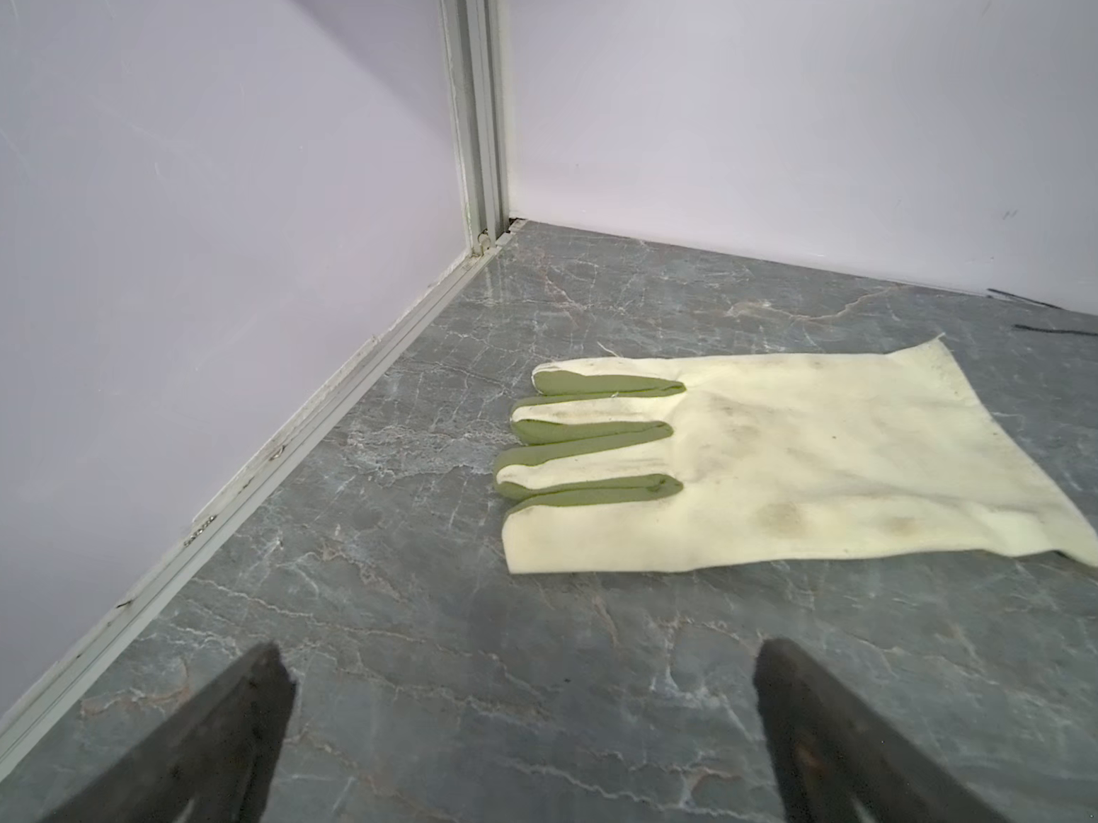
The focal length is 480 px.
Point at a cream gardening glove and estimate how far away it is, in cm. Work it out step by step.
Pixel: (783, 453)
Endpoints: (497, 458), (1023, 451)
Size in pixels = √((1023 - 497)² + (458 - 451)²) = 526 px
Real size ≈ 26.5 cm
Distance from the camera = focal length · real size / size in pixels = 480 · 26.5 / 526 = 24.2 cm
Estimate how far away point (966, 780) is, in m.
0.153
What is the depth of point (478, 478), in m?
0.242
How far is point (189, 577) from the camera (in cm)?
22.1
